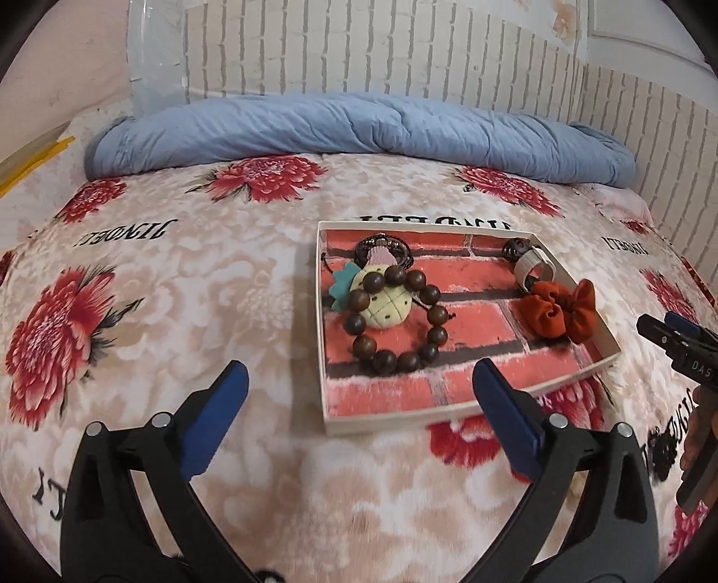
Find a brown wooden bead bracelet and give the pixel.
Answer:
(431, 294)

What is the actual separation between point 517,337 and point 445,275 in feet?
0.37

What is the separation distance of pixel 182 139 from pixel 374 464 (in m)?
0.79

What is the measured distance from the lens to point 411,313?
270 mm

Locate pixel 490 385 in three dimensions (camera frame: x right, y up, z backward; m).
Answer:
(0.050, -0.038, -0.093)

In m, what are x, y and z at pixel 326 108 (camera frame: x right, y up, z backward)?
(-0.082, 0.451, -0.600)

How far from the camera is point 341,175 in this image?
21.18 inches

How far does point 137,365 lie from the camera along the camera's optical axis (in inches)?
7.58

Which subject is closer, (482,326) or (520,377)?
(520,377)

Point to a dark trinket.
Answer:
(660, 462)

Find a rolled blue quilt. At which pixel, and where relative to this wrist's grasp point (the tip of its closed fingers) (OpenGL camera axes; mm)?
(359, 130), offset (1, 421, -485)

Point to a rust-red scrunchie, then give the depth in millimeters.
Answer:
(559, 310), 241 millimeters

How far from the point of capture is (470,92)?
2.915 feet

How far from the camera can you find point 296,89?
2.798 ft

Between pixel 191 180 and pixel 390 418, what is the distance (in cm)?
63.4

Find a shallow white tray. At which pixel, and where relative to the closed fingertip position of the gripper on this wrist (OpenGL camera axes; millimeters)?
(453,408), offset (64, -47, -34)

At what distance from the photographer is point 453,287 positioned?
1.004ft

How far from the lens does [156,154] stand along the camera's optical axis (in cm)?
54.8

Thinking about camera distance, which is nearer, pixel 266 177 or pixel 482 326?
pixel 482 326

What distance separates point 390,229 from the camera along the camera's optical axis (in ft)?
1.13

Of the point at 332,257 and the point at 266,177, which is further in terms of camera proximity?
the point at 266,177

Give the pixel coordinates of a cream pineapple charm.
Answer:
(385,302)

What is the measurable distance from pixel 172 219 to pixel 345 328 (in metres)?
0.38
